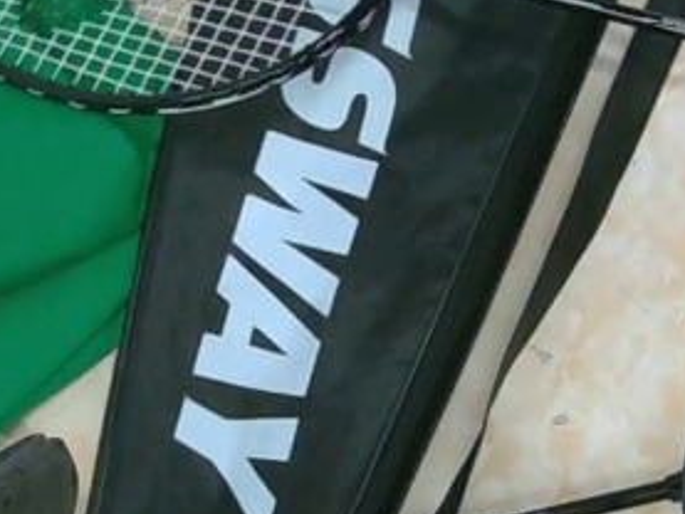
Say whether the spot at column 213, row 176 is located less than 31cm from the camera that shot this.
nope
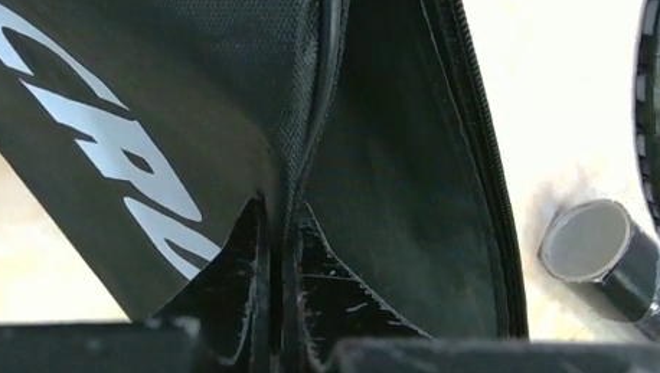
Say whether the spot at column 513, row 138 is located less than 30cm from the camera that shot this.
nope
